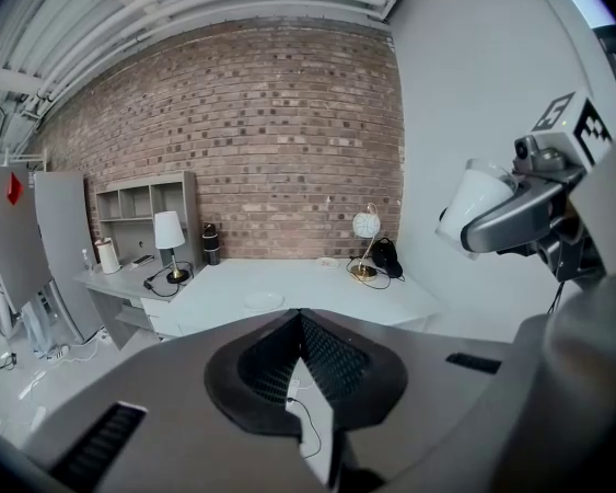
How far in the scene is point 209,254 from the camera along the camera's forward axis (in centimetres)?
90.6

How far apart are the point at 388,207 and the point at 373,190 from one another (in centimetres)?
17.0

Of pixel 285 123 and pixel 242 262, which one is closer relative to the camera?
pixel 285 123

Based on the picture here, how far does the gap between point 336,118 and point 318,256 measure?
893mm

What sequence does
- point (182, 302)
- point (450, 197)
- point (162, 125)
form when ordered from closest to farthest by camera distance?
point (182, 302) → point (450, 197) → point (162, 125)

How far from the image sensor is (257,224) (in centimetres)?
99.6

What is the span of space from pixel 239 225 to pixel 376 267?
0.90 meters

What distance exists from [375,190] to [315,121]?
1.891 ft

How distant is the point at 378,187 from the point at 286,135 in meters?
0.67

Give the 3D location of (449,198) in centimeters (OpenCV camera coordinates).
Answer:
(68.7, -21.6, 64.6)

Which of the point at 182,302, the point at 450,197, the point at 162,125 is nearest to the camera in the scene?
the point at 182,302

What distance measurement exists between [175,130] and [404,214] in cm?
162.9

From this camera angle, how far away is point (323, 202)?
3.261ft

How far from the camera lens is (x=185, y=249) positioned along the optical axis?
3.144ft

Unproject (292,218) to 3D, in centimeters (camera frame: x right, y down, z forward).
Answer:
(-9.5, -17.3, 100.8)

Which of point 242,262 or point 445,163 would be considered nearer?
point 445,163

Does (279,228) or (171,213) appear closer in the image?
(171,213)

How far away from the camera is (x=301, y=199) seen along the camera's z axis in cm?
97.5

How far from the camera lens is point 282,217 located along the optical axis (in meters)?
1.00

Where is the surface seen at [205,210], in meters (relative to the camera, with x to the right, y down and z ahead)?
(-0.657, -0.220, 0.928)

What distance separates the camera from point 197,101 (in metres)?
0.68

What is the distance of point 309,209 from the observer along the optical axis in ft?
3.28

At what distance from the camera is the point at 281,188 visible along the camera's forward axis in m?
0.94
